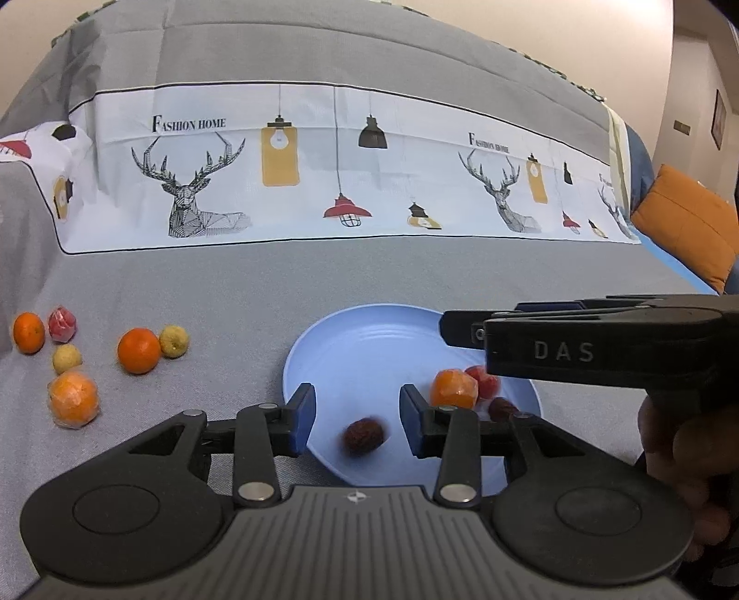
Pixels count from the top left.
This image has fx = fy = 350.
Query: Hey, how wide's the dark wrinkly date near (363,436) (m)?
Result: around 0.028 meters
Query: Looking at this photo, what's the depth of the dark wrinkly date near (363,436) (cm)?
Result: around 20.7 centimeters
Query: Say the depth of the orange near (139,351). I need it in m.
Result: around 0.220 meters
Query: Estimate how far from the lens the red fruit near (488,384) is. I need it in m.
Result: around 0.251 meters
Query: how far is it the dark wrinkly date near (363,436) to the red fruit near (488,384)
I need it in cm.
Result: around 11.0 centimeters
